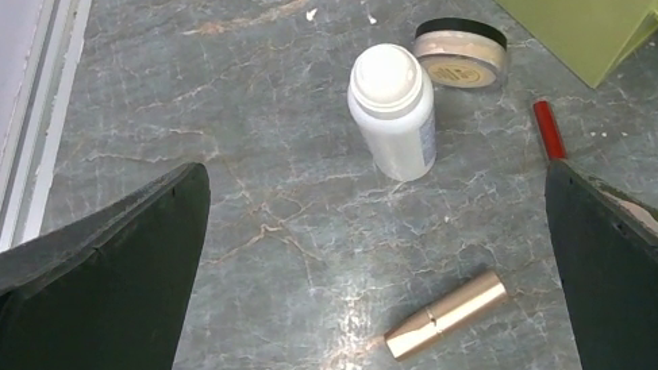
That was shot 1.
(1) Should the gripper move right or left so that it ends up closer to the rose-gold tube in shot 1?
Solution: Right
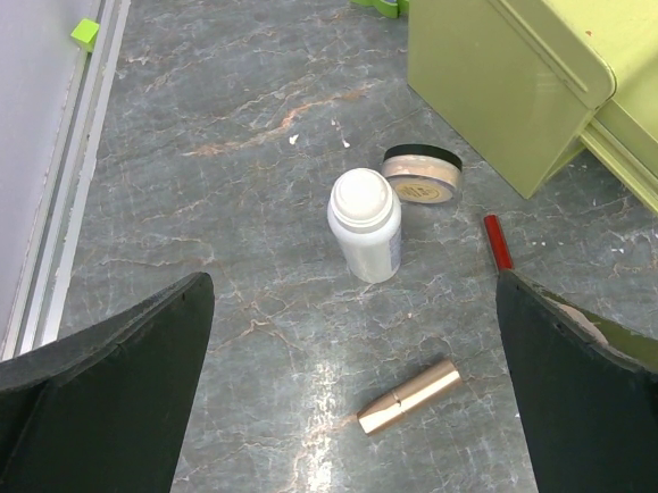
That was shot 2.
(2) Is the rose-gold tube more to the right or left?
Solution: Right
